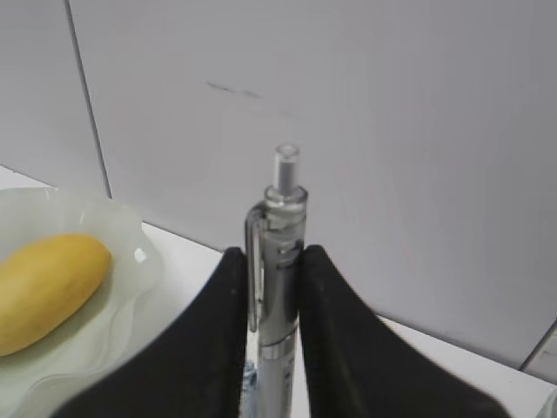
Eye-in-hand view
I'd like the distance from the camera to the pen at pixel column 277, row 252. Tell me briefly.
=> Close to 4.1 inches.
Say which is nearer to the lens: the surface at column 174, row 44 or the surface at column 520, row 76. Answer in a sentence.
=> The surface at column 520, row 76 is closer to the camera.
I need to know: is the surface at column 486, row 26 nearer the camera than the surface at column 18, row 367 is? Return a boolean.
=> true
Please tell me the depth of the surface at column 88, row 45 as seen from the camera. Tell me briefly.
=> Approximately 12.9 inches.
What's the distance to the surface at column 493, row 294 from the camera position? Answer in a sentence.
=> Its depth is about 11.5 inches.
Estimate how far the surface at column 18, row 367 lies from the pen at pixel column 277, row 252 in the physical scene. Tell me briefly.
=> ~11.4 inches
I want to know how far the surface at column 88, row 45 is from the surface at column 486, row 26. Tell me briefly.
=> Somewhere around 10.8 inches.
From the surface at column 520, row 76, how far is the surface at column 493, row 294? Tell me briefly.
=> About 6.0 inches.
